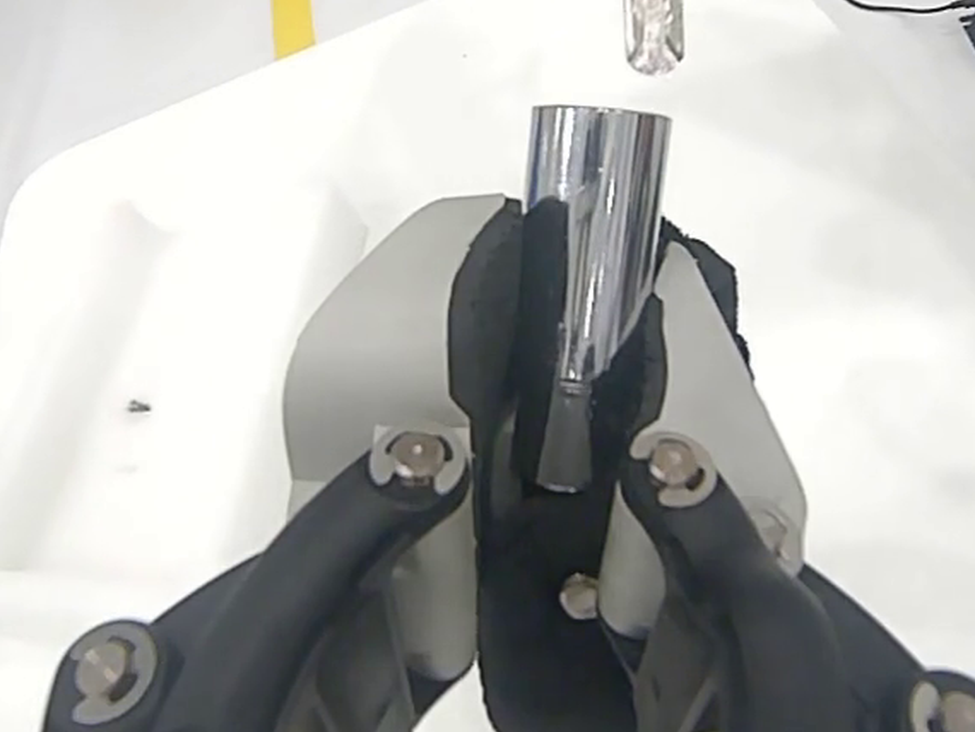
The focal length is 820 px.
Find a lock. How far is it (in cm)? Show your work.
Position in the image: (596, 223)
Edge pixels: (571, 492), (602, 108)
Apparent size = sqrt((602 - 571)**2 + (492 - 108)**2) = 385 px
Real size ~ 5.0 cm
Depth = focal length * real size / apparent size = 820 * 5.0 / 385 = 10.6 cm
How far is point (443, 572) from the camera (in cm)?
8.4
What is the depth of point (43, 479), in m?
0.432
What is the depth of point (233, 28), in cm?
199.7
